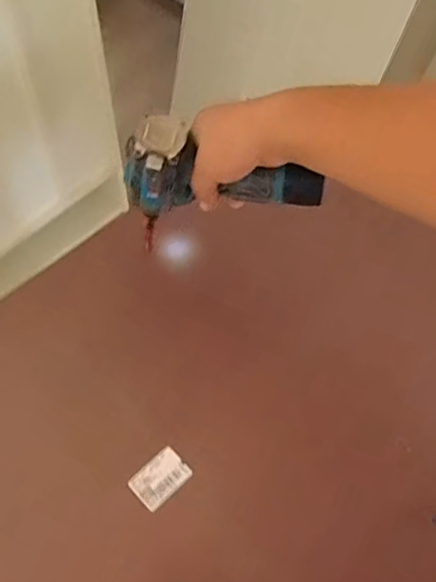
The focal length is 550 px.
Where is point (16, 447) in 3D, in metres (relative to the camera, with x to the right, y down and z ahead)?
(-0.281, 0.219, 0.747)

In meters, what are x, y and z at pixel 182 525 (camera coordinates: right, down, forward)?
(-0.050, 0.328, 0.739)

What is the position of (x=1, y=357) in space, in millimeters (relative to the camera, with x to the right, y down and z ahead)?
(-305, 96, 767)

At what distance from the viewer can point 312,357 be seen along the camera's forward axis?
0.76 m

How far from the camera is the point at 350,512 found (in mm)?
742

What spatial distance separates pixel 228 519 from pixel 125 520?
0.14 m

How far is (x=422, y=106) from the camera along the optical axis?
41.9cm

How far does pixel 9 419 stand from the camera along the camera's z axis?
75.5cm

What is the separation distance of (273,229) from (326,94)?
25.4 centimetres

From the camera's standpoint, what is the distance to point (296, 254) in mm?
718

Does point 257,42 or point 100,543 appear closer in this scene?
point 100,543

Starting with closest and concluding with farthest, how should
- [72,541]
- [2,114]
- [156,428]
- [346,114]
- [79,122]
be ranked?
[346,114] < [72,541] < [156,428] < [2,114] < [79,122]

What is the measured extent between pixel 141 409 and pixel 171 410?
0.04 metres

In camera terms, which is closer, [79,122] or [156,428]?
[156,428]

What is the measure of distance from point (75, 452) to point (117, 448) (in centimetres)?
5.8

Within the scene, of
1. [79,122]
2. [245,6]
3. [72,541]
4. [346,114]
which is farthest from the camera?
[245,6]

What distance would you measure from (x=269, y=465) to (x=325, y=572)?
6.20 inches

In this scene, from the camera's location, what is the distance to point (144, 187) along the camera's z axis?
1.871ft

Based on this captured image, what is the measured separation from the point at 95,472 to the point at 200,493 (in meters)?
0.15

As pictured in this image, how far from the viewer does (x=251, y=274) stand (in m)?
0.74

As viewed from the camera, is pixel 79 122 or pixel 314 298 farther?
pixel 79 122

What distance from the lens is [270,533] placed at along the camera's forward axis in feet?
2.42

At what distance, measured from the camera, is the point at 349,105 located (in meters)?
0.45
